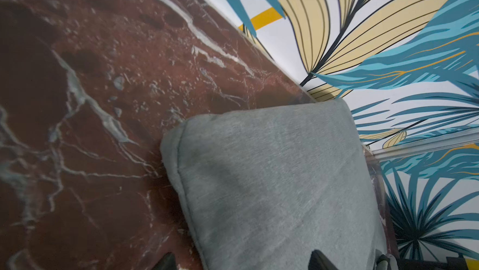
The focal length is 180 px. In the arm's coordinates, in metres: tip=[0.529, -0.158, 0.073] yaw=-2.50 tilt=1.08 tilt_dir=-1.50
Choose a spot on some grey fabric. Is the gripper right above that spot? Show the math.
Grey fabric: pixel (267, 171)
Where the gripper would land: (217, 254)
Gap right in the image ~ 0.034 m
Gap up in the image ~ 0.053 m
Image right, in the arm's axes = (cos(yaw), sin(yaw)) = (cos(-2.50), sin(-2.50)) = (-0.801, -0.598)
Image up, in the arm's axes = (-sin(yaw), cos(yaw)) = (0.598, -0.801)
Move = gap right * image right + gap up * image up = 0.034 * (-0.801, -0.598) + 0.053 * (0.598, -0.801) = (0.004, -0.063) m
Goal = tip + move = (0.529, -0.158) + (0.004, -0.063) = (0.533, -0.221) m
Length of the move = sqrt(0.004**2 + (-0.063)**2) = 0.063 m
Lined up (within 0.02 m)? 0.063 >= 0.02, so no
